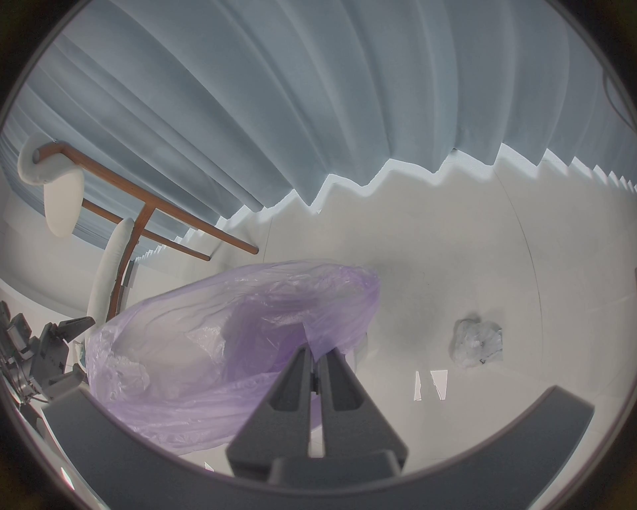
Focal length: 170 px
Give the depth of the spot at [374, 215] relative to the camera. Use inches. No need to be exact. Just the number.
19
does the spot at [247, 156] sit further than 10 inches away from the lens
yes
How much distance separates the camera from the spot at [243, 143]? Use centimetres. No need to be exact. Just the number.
43
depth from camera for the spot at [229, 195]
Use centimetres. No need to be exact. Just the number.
66
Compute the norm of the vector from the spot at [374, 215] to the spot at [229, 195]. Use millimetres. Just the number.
585
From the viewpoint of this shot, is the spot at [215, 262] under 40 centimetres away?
no
